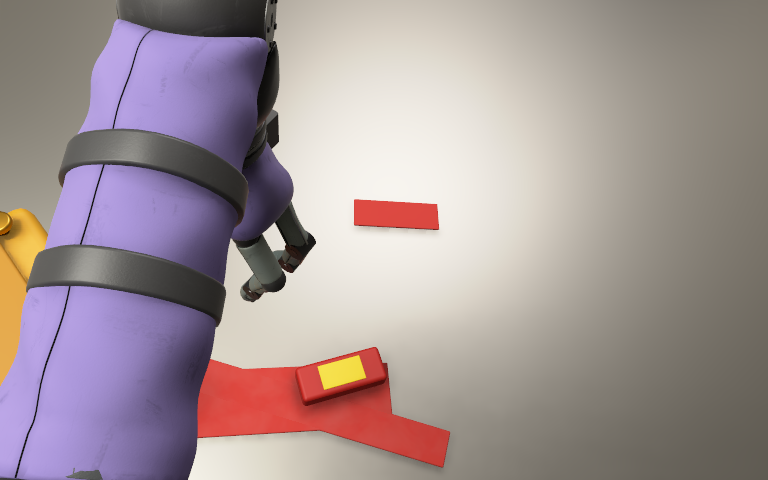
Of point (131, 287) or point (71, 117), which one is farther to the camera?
point (71, 117)

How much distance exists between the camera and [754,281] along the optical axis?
3.515ft

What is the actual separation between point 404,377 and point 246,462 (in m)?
0.242

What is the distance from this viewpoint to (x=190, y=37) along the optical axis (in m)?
0.280

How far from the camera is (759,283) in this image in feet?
3.513

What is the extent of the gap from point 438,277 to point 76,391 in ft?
2.615

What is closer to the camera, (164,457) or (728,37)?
(164,457)

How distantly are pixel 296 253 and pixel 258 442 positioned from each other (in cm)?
44.1

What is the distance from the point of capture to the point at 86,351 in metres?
0.222

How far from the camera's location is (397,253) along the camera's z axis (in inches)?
39.36

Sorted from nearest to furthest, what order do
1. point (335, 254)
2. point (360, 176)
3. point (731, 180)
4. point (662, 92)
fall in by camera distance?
point (335, 254)
point (360, 176)
point (731, 180)
point (662, 92)

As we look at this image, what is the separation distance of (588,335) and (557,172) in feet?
1.015

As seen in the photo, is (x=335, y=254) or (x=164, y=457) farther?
(x=335, y=254)

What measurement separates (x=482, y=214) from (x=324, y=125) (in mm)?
317

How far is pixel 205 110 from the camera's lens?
265 millimetres

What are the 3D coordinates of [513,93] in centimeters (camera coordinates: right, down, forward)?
(24.9, -28.2, 121.0)

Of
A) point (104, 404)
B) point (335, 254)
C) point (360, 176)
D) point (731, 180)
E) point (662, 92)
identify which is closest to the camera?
point (104, 404)

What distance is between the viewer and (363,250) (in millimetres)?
994

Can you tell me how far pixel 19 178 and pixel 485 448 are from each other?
2.643ft

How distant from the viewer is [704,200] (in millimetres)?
1145

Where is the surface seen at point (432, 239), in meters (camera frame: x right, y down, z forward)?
(0.079, -0.001, 1.022)

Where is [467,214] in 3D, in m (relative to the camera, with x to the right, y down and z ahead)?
(0.140, -0.043, 1.056)

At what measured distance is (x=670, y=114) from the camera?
1.243 metres
